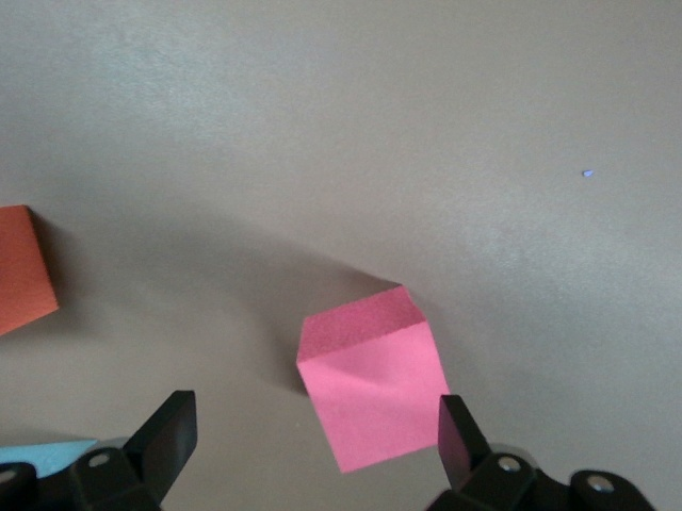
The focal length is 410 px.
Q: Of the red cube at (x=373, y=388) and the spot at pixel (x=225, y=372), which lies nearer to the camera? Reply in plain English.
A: The red cube at (x=373, y=388), I think.
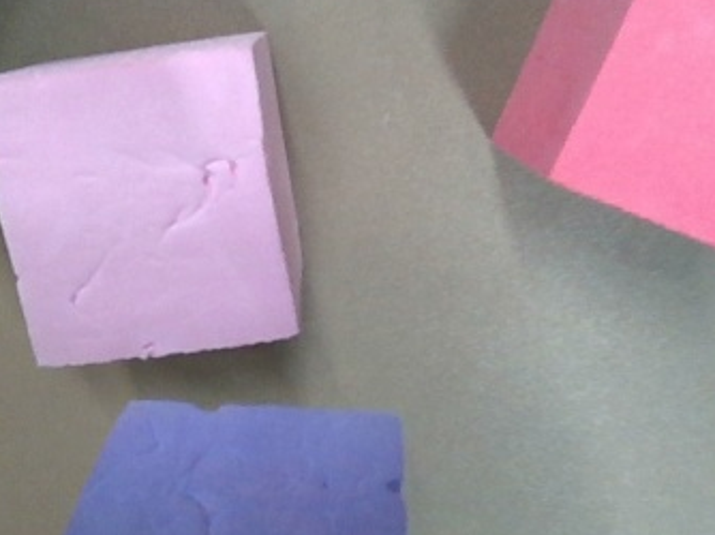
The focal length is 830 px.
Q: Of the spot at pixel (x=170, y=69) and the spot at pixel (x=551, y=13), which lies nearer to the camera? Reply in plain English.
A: The spot at pixel (x=170, y=69), I think.
